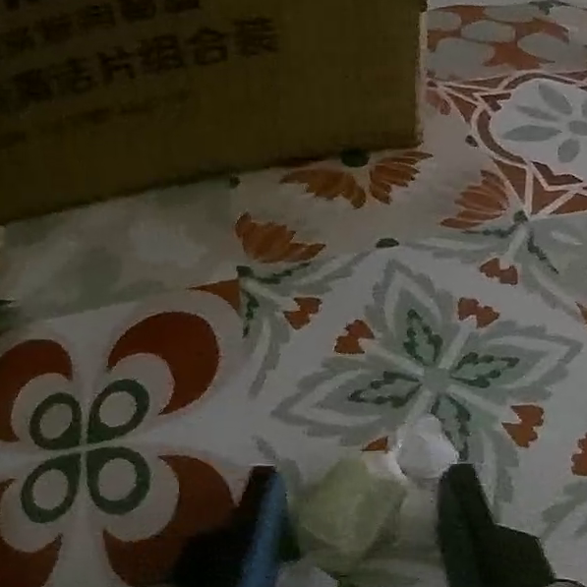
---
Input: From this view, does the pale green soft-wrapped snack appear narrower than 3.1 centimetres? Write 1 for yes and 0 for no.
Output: 1
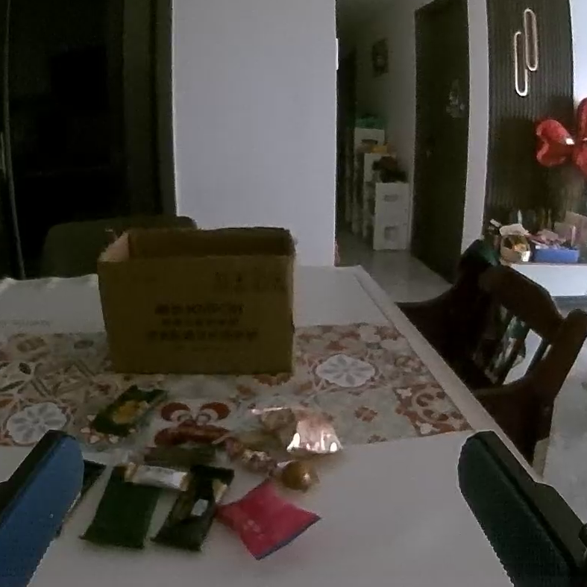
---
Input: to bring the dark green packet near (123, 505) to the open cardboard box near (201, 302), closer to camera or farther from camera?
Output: farther
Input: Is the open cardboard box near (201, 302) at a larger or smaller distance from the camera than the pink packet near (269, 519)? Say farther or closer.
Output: farther
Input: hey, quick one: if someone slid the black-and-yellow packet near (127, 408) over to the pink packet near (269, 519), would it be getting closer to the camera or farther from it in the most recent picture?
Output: closer
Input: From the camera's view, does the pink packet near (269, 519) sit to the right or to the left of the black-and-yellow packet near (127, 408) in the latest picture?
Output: right
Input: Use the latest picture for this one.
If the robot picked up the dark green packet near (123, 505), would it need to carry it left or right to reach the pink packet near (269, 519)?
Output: right
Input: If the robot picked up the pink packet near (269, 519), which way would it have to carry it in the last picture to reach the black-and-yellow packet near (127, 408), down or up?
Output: up
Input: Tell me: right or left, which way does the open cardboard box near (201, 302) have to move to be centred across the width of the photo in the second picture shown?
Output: right
